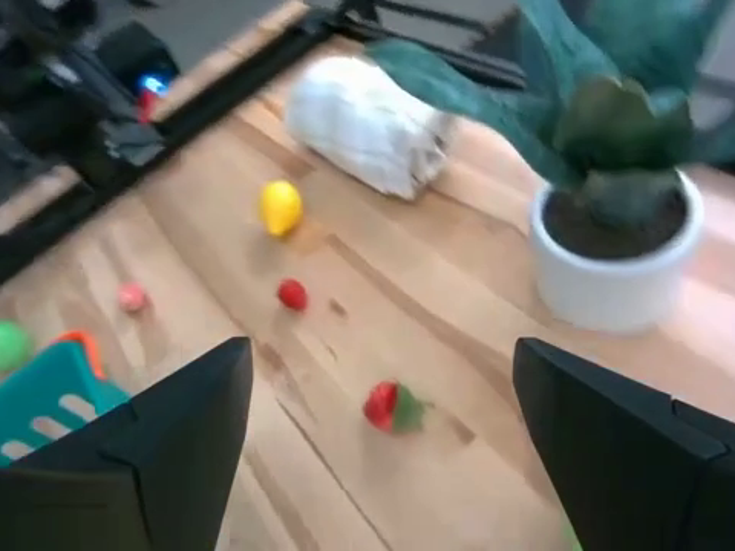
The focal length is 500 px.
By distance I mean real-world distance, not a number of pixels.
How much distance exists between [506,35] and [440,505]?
48.0 centimetres

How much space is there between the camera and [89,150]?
57.8 centimetres

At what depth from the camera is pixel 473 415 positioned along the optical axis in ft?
1.09

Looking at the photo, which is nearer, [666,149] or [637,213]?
[666,149]

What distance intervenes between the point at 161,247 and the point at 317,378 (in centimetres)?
26.6

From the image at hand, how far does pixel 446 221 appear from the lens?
17.24 inches

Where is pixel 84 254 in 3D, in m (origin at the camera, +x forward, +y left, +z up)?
(0.574, 0.333, 0.024)

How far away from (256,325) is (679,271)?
314 millimetres

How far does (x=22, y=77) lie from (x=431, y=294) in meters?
0.46

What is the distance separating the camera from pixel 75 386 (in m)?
0.38

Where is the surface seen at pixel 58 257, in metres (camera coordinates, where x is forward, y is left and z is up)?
(0.587, 0.373, 0.021)

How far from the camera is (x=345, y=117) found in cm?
46.3

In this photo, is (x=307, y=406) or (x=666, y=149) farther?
(x=307, y=406)

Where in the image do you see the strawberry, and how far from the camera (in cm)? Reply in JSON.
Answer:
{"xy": [388, 406], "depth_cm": 32.6}

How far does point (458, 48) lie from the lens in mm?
556

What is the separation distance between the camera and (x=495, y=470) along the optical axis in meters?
0.31

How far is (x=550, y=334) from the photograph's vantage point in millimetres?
350

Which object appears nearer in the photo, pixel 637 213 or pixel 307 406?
pixel 637 213
